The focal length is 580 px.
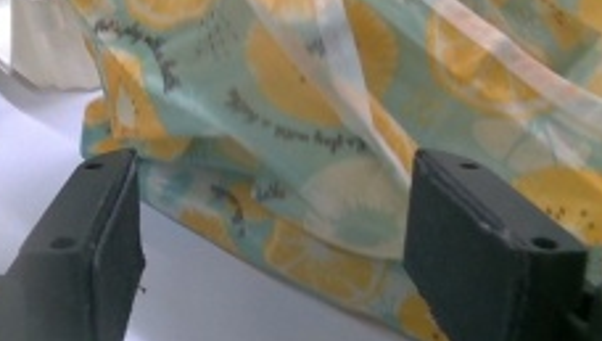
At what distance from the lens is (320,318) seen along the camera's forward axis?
0.23m

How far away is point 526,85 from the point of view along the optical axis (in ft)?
0.61

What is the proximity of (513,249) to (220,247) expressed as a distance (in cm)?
19.6

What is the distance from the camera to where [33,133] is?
351 mm

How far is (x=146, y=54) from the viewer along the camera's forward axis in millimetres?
206

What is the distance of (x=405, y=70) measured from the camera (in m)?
0.19

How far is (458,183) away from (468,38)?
0.354 feet

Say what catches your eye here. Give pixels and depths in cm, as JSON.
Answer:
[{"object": "bag", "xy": [458, 38], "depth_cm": 18.7}]

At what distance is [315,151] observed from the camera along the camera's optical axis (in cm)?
18.2

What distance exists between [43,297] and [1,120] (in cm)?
34.9

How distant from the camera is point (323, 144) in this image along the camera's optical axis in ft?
0.59

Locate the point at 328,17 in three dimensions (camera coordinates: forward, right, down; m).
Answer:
(0.152, 0.007, -0.040)

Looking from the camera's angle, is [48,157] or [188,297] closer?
[188,297]

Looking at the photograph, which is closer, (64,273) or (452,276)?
(64,273)

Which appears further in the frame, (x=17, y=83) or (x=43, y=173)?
(x=17, y=83)

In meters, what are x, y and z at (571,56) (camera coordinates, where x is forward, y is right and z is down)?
(0.205, 0.090, -0.038)

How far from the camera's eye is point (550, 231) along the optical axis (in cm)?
7.7

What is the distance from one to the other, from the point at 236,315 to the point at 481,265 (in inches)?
6.54
